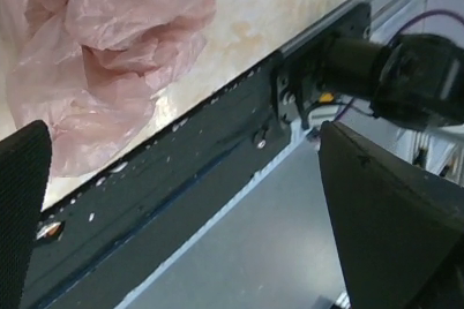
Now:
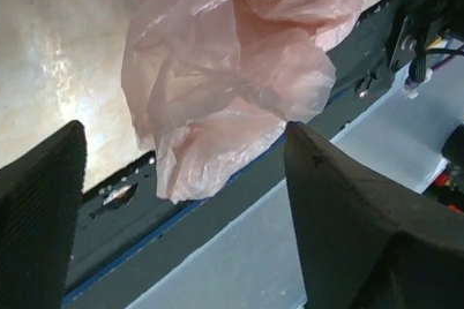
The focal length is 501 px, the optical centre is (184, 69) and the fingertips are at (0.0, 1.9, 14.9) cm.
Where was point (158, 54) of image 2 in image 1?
[34, 95]
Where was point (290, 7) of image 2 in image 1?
[124, 59]
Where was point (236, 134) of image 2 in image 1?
[88, 135]
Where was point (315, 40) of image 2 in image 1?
[144, 80]
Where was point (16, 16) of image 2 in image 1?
out of view
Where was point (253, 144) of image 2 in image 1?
[105, 144]
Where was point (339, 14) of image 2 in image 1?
[159, 63]
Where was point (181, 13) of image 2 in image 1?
[45, 62]
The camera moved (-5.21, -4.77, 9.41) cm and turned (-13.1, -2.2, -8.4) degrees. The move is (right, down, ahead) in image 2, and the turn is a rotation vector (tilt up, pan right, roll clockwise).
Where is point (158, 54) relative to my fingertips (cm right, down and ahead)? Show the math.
Match in image 1: (34, 95)
Lens distortion: small
With the camera's turn undone = (34, 95) rotated by (13.1, 2.2, 8.4) degrees = (58, -41)
Parallax in x = 58 - 158 = -100 px
Pixels from centre = 58 - 184 = -126 px
Depth = (focal length * move right - pixels from centre * move ahead) / parallax = (501 * (-5.21) - (-126) * 9.41) / (-100) = (-2610.21 - (-1185.66)) / (-100) = -1424.55 / (-100) = 14.2 cm
Right of the camera = (x - centre x) * depth / focal length = (158 - 184) * 14.2 / 501 = -0.7 cm
Down from the camera = (y - centre y) * depth / focal length = (54 - 69) * 14.2 / 501 = -0.4 cm
From the fingertips = (right, down, depth) - fingertips = (-0.7, -0.4, 14.2) - (0.0, 1.9, 14.9) = (-0.7, -2.3, -0.7) cm
Between the fingers? no
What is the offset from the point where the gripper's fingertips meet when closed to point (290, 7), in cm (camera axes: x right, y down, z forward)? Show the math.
Match in image 1: (124, 59)
Lens distortion: small
With the camera's turn undone = (124, 59) rotated by (13.1, 2.2, 8.4) degrees = (153, -65)
Parallax in x = 153 - 290 = -137 px
Pixels from centre = 153 - 184 = -31 px
Depth = (focal length * move right - pixels from centre * move ahead) / parallax = (501 * (-5.21) - (-31) * 9.41) / (-137) = (-2610.21 - (-291.71)) / (-137) = -2318.5 / (-137) = 16.9 cm
Right of the camera = (x - centre x) * depth / focal length = (290 - 184) * 16.9 / 501 = 3.6 cm
Down from the camera = (y - centre y) * depth / focal length = (7 - 69) * 16.9 / 501 = -2.1 cm
From the fingertips = (right, down, depth) - fingertips = (3.6, -2.1, 16.9) - (0.0, 1.9, 14.9) = (3.6, -4.0, 2.0) cm
Between the fingers? no
